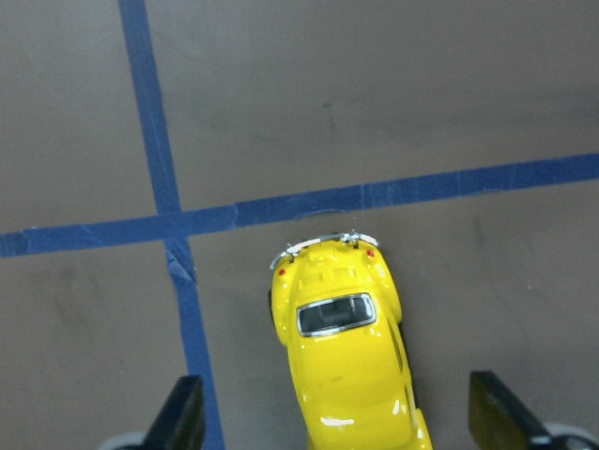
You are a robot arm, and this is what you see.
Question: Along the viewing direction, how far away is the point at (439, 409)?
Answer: 18.2 centimetres.

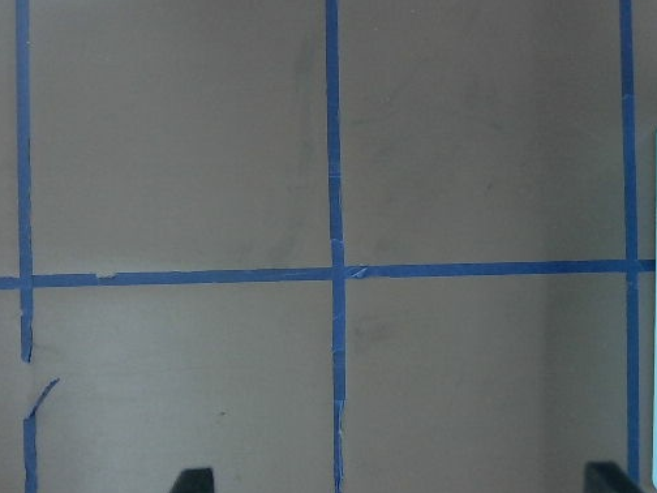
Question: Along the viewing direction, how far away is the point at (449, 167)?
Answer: 48.2 centimetres.

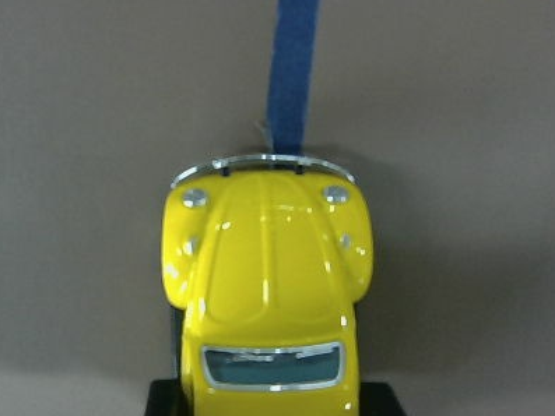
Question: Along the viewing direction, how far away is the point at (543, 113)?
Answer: 16.9 centimetres.

